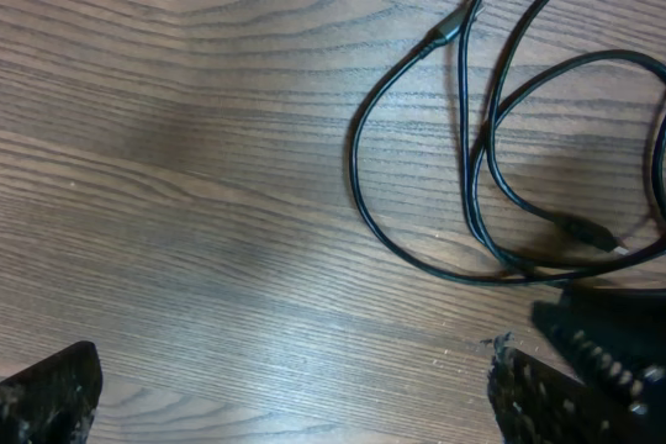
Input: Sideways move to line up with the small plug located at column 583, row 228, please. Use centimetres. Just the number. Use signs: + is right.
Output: 18.6
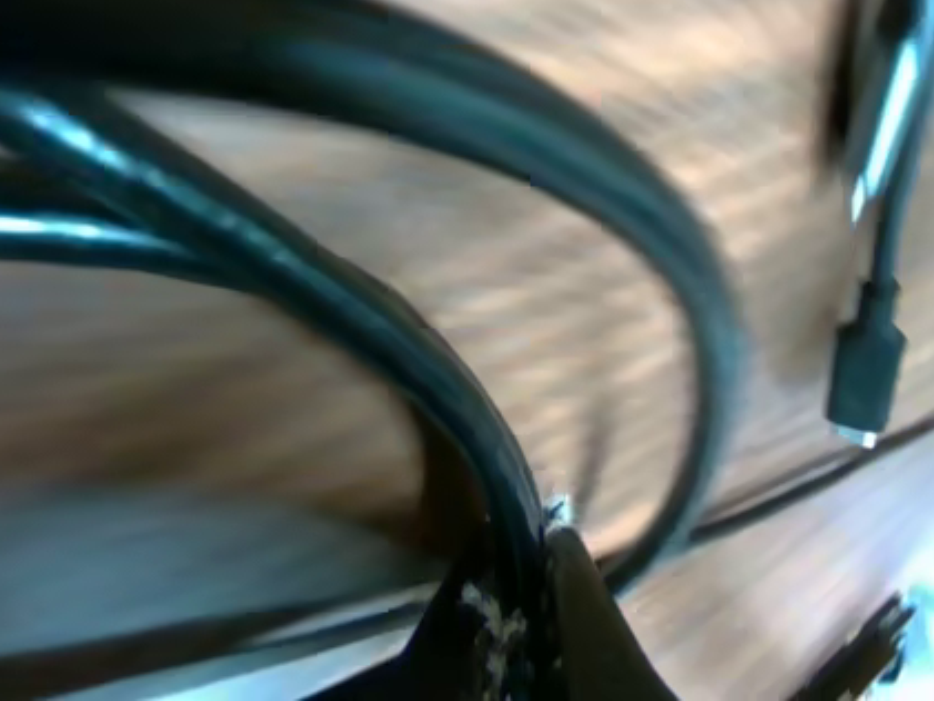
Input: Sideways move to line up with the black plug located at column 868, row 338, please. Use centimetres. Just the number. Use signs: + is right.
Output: 6.4
